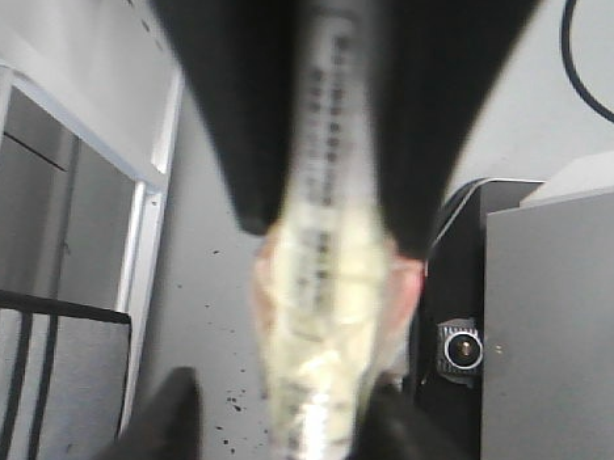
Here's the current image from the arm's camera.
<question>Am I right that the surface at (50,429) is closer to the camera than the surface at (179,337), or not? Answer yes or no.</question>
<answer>yes</answer>
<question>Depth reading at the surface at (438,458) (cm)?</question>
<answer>I'd estimate 8.6 cm.</answer>
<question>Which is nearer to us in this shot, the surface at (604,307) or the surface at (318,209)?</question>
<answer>I'd say the surface at (318,209).</answer>
